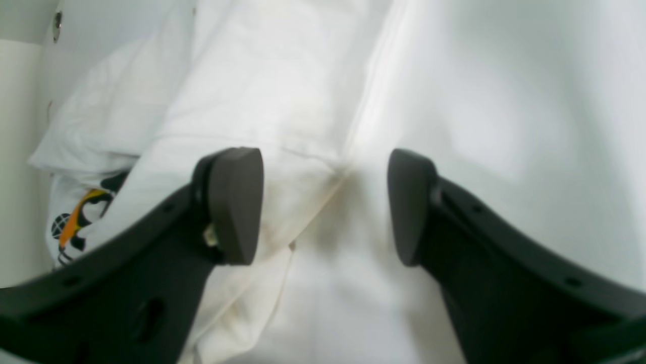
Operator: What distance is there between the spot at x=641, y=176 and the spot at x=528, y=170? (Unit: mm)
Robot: Between the spot at x=641, y=176 and the spot at x=528, y=170, the distance is 30 millimetres.
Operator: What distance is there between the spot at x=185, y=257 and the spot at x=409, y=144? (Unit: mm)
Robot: Between the spot at x=185, y=257 and the spot at x=409, y=144, the distance is 104 millimetres.
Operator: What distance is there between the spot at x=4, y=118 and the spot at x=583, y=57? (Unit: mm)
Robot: Between the spot at x=4, y=118 and the spot at x=583, y=57, the distance is 1051 millimetres.
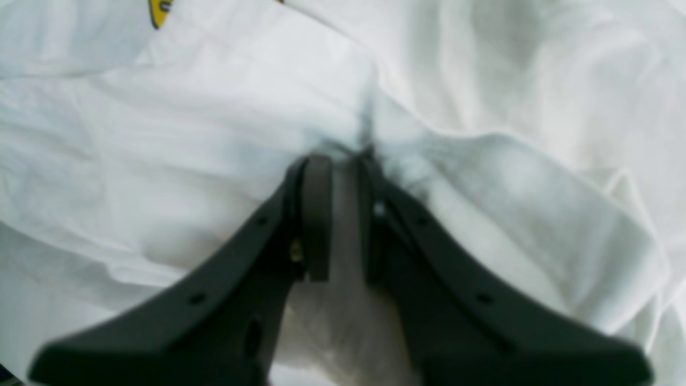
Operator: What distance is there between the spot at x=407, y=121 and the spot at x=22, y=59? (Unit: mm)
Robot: Between the spot at x=407, y=121 and the spot at x=22, y=59, the distance is 209 millimetres.
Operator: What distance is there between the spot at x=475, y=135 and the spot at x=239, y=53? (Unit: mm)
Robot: Between the spot at x=475, y=135 and the spot at x=239, y=53, the distance is 109 millimetres.
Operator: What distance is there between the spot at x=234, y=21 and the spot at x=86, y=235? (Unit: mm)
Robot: Between the spot at x=234, y=21 and the spot at x=86, y=235, the distance is 139 millimetres.
